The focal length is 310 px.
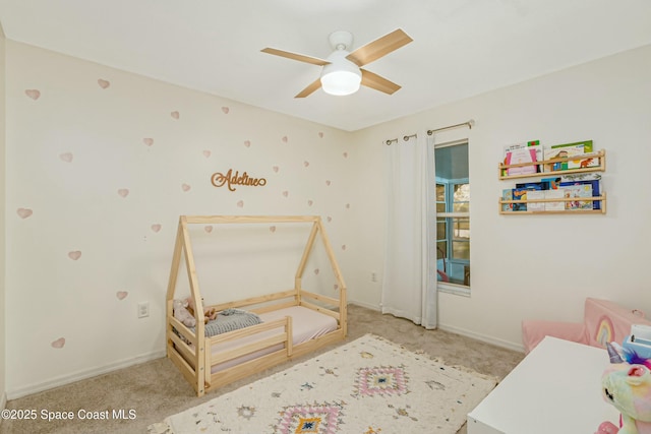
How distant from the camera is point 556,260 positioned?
2494mm

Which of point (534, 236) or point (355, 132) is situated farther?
point (355, 132)

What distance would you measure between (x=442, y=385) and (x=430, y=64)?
7.61ft

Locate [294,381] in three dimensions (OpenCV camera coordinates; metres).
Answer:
(-0.22, 1.15, 2.16)

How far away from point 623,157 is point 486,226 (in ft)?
3.45

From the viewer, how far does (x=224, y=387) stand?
211cm

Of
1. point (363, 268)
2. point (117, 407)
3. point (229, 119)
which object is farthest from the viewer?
point (363, 268)

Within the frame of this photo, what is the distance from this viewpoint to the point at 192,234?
276 cm

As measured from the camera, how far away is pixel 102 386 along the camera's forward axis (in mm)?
2137

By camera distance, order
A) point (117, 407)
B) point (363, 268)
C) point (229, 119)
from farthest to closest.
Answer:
1. point (363, 268)
2. point (229, 119)
3. point (117, 407)

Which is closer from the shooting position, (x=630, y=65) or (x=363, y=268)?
(x=630, y=65)

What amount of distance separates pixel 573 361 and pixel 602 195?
1.37m

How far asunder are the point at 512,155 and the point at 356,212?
6.34 ft

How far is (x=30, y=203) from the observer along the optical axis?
2062 mm

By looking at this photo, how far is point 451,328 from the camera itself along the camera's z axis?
3.14 meters

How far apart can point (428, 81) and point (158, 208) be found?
2.53m

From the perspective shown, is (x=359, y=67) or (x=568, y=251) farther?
(x=568, y=251)

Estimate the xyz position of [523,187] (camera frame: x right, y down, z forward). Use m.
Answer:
(1.68, -0.25, 2.63)

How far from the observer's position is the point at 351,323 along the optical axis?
335 cm

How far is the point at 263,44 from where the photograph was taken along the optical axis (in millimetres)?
2070

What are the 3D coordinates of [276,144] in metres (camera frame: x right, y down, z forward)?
(-0.54, -0.79, 3.39)

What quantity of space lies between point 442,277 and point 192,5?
10.4 ft

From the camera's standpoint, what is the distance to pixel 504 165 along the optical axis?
273cm
